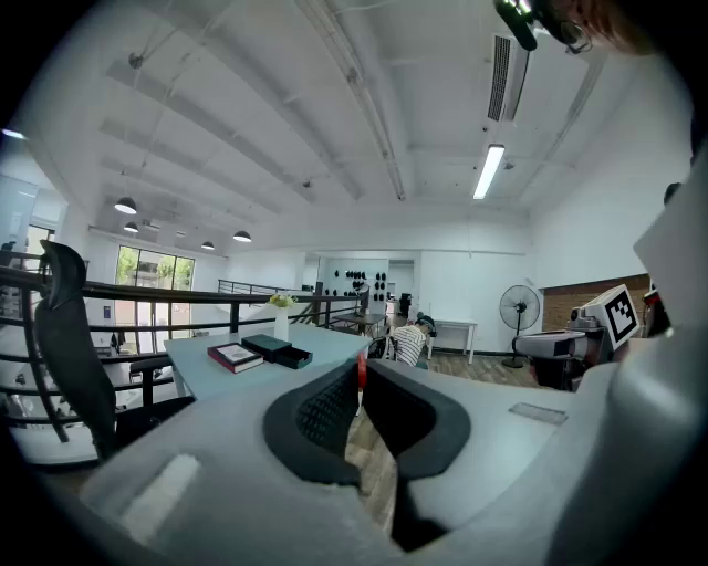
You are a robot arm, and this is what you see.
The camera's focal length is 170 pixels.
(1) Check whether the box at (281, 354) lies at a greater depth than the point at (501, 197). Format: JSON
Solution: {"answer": false}
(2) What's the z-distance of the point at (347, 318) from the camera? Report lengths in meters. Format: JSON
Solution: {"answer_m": 2.351}
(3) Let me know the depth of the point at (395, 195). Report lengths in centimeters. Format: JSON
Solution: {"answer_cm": 363.3}
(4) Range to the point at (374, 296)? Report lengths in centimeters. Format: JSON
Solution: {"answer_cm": 581.1}
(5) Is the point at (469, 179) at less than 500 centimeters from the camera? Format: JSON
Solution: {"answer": true}
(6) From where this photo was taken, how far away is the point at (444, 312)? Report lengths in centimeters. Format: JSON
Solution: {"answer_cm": 322.6}
